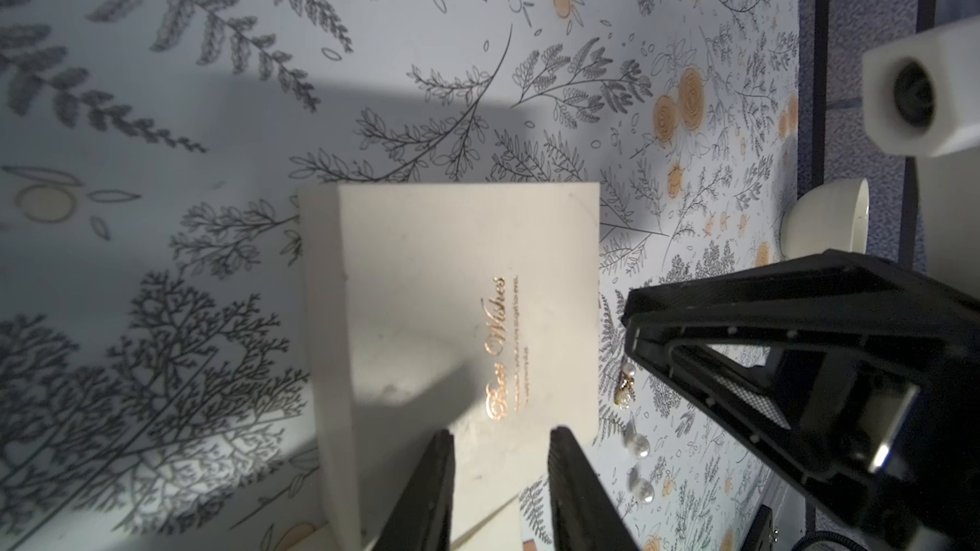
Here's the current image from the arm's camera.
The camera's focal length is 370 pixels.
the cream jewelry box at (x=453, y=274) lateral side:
left
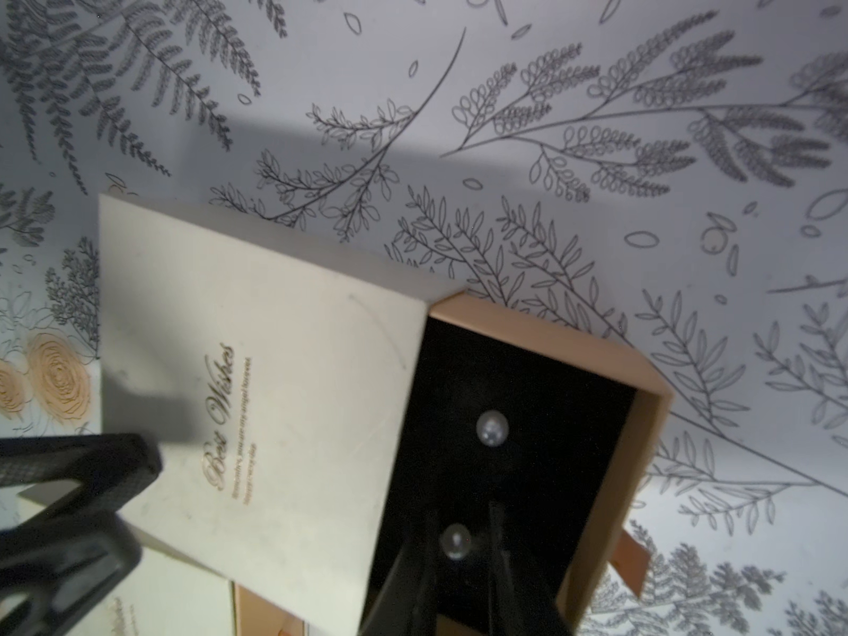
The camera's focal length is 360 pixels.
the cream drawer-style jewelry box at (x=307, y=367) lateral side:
left
